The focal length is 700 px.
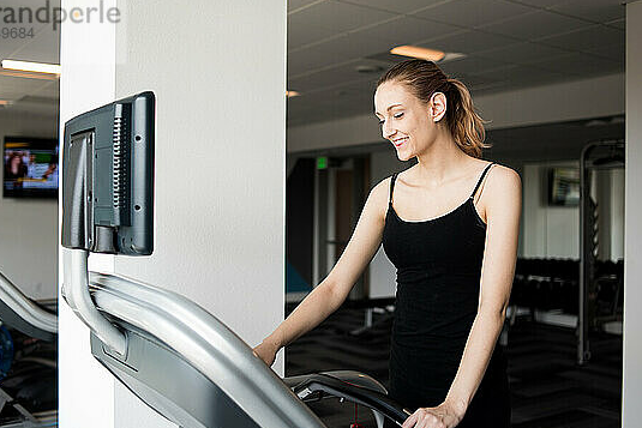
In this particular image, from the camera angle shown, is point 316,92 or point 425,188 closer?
point 425,188

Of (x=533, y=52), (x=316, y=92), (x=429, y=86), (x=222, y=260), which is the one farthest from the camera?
(x=316, y=92)

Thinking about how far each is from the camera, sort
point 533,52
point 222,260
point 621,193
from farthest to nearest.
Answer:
1. point 621,193
2. point 533,52
3. point 222,260

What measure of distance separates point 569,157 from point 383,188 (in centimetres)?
790

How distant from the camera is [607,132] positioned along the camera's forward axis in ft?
23.8

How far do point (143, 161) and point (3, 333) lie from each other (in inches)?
139

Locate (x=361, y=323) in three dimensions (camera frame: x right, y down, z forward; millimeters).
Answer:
(486, 1303, 8328)

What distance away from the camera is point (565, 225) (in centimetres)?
915

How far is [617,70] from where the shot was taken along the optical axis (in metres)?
5.61

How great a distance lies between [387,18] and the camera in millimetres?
4221

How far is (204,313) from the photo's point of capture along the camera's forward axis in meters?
0.89

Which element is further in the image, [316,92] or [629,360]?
[316,92]

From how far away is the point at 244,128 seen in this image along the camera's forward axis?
1859mm

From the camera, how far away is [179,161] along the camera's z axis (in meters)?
1.74

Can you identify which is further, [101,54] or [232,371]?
[101,54]

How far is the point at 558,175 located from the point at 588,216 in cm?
346

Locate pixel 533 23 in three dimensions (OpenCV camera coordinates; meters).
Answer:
(1.29, -1.16, 4.28)

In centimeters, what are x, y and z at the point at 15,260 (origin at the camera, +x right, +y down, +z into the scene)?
(-397, 61, 895)

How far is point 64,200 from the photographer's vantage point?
44.3 inches

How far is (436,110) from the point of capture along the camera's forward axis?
1.52 m

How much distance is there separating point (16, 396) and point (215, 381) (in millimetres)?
3776

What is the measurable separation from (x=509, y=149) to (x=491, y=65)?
11.0 feet

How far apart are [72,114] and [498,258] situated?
1.21 metres
